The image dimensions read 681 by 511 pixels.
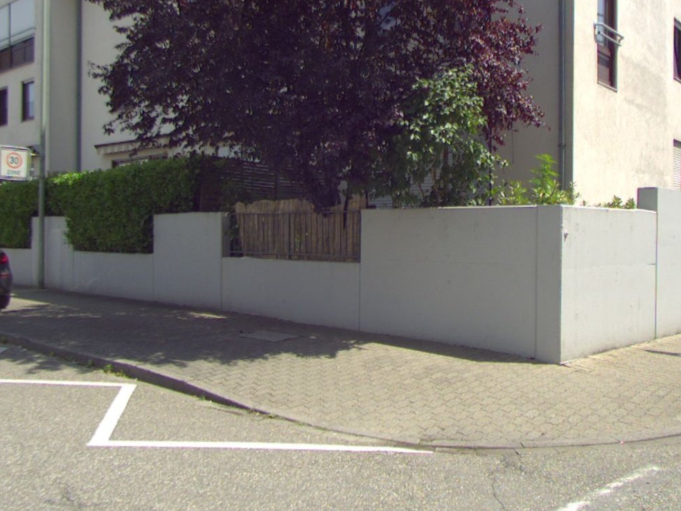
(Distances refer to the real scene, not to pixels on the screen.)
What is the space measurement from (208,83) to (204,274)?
4.37 metres

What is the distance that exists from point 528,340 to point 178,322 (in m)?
5.00

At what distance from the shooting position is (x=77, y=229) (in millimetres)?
14319

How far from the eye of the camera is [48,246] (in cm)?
1549

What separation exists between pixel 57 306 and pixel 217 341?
4.93 m

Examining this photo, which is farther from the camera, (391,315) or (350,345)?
(391,315)

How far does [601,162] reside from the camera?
1209 cm

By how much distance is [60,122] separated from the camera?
21.6m

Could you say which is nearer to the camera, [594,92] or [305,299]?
[305,299]

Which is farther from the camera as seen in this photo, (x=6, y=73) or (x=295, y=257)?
(x=6, y=73)

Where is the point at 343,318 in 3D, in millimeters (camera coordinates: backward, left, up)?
(-9706, -47, -853)

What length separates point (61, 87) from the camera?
21617mm

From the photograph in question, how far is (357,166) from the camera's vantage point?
28.0ft

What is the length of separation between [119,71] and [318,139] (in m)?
3.19

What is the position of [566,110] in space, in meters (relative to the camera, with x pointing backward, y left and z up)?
(-11.17, -3.71, 2.28)

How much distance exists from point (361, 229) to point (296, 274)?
4.66 feet

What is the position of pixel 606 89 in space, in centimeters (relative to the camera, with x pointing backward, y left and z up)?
(-1218, -477, 285)

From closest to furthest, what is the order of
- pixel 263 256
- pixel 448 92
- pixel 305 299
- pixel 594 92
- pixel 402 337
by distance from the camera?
pixel 448 92, pixel 402 337, pixel 305 299, pixel 263 256, pixel 594 92

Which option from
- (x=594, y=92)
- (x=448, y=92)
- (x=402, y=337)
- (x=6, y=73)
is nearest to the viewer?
(x=448, y=92)

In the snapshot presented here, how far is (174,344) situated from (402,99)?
3995 millimetres

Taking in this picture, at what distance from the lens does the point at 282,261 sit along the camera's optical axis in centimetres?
1050

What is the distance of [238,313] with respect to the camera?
10.8 meters

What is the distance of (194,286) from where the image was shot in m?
12.0
